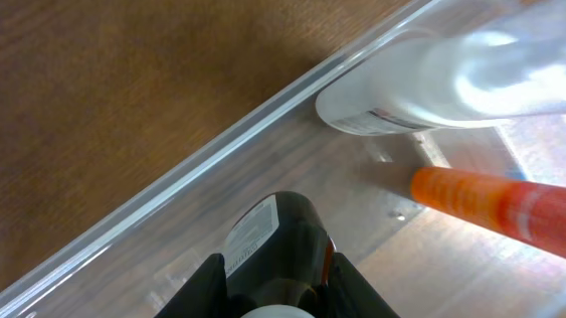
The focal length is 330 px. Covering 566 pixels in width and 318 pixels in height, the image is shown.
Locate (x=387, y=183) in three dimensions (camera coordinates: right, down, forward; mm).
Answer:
(72, 17, 225)

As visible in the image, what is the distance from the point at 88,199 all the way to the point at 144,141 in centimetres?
5.0

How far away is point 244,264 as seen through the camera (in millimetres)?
101

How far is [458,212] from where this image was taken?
0.179 m

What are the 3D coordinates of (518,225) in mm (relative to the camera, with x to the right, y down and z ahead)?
(99, 28, 137)

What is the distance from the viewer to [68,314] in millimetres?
204

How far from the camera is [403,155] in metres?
0.225

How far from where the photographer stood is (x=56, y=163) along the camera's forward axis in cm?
19.8

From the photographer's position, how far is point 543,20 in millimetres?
78

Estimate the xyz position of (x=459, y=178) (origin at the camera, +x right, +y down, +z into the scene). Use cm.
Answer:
(9.9, 1.1, 18.3)

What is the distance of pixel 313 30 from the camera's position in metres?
0.212

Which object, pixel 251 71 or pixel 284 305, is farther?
pixel 251 71

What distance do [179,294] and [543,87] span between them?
0.326 ft

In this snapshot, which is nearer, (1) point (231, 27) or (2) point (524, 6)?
(1) point (231, 27)

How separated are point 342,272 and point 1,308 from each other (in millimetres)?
232

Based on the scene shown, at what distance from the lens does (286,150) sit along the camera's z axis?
215 mm

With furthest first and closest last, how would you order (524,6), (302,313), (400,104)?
(524,6) > (400,104) > (302,313)

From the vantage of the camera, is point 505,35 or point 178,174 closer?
point 505,35

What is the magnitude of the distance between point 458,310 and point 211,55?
0.250 meters

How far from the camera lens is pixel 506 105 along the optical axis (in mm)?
92

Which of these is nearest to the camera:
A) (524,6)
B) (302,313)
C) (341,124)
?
(302,313)

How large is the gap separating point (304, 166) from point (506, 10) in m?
0.181
